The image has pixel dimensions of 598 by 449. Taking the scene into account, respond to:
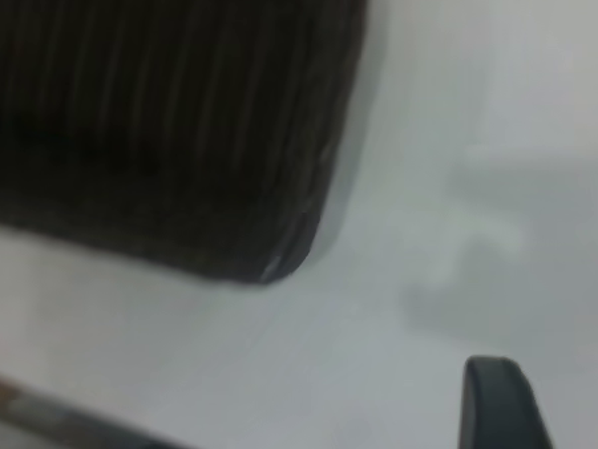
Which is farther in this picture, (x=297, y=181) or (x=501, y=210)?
(x=501, y=210)

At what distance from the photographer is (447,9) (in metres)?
0.488

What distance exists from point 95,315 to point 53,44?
176 millimetres

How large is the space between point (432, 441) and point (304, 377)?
8.6cm

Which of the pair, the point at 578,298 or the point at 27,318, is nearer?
the point at 578,298

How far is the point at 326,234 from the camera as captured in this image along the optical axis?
0.501m

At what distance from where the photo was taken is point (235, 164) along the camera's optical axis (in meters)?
0.503

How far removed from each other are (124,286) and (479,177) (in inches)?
9.20

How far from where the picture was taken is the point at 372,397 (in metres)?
0.499

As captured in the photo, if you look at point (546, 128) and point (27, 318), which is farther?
point (27, 318)

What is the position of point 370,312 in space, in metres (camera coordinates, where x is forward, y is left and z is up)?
(0.498, -0.044, -0.055)

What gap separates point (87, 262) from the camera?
1.723 ft

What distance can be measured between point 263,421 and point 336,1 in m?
0.264

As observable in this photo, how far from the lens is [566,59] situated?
1.567 ft

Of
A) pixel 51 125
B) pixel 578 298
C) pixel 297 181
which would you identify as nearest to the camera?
pixel 297 181

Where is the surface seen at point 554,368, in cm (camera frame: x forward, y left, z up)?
(48.2, -15.2, -8.6)

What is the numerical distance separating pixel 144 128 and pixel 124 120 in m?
0.014

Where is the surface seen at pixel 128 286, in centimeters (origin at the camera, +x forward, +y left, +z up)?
(52.1, 10.9, -4.0)

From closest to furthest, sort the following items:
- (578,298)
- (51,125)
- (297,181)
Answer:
(297,181), (578,298), (51,125)

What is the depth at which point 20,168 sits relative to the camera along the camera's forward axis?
0.493 m

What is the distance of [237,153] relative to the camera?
50.2 cm

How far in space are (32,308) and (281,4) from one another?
0.252 meters

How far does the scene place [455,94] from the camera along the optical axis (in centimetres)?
48.8
